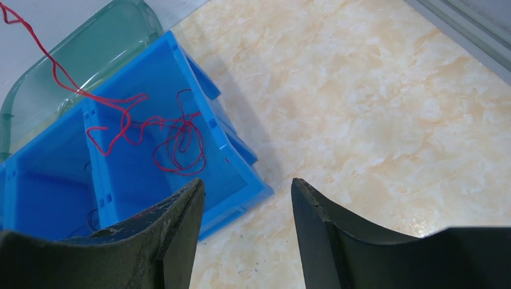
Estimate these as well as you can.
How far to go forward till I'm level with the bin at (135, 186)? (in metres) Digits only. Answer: 0.090
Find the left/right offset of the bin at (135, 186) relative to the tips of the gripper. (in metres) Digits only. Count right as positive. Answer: -0.145
